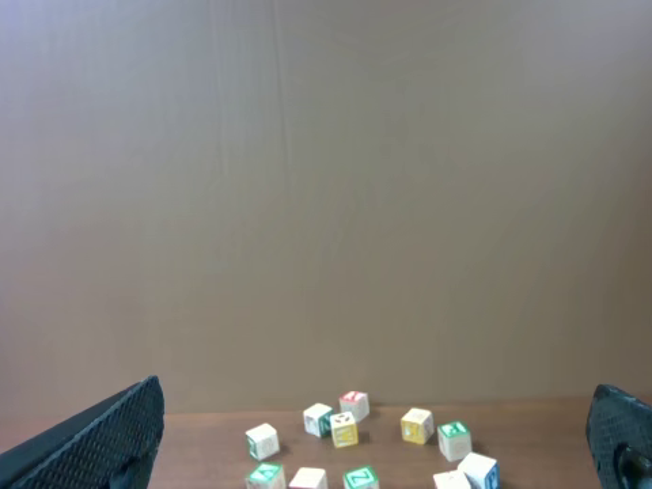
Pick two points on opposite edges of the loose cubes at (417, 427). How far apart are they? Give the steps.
True span ≈ 4.2 cm
Opposite edges: (417, 408), (417, 443)
Span in pixels = 443 − 408 = 35 px
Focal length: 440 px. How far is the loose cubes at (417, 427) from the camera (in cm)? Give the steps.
Depth = focal length × true span ÷ span in pixels = 440 × 4.2 ÷ 35 = 52.8 cm
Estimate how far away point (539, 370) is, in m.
0.621
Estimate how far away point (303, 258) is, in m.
0.649
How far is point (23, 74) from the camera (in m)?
0.666
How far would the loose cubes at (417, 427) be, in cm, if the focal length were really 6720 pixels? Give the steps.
Depth = focal length × true span ÷ span in pixels = 6720 × 4.2 ÷ 35 = 806.4 cm
